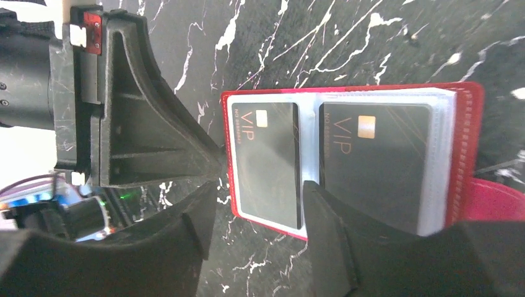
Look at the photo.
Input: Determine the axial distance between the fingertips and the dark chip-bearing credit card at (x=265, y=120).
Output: 4.6 centimeters
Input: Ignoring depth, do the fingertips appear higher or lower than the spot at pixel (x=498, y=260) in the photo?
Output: Higher
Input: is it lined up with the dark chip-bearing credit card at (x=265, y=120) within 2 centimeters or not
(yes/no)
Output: Yes
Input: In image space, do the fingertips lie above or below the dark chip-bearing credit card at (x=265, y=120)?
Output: Below
